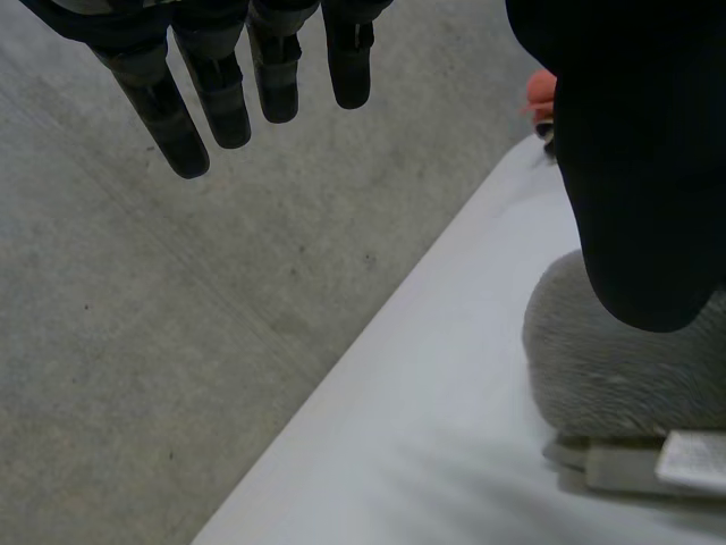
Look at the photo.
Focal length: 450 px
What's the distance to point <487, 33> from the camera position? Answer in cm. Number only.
96.5
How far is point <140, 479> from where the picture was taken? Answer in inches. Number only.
23.0
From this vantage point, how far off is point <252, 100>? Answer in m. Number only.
0.713
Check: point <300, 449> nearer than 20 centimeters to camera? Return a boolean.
False
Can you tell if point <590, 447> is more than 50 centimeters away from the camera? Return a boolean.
False
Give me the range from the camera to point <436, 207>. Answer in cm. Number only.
84.9
